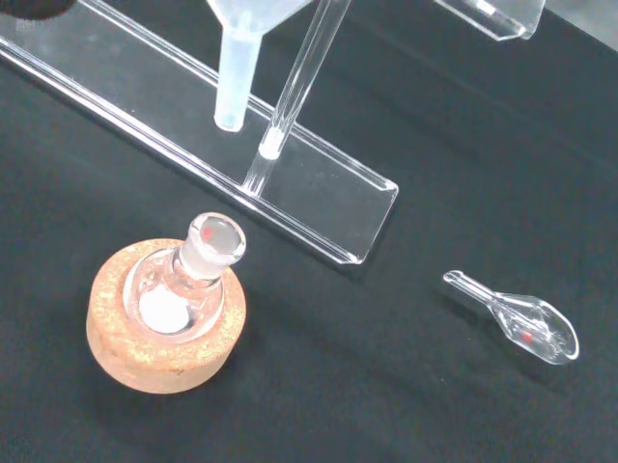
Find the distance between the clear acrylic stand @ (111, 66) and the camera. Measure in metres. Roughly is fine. 0.43
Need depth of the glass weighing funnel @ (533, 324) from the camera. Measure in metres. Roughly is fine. 0.42
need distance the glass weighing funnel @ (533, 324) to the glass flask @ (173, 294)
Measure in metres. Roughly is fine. 0.27
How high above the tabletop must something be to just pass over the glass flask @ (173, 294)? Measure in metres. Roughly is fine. 0.10
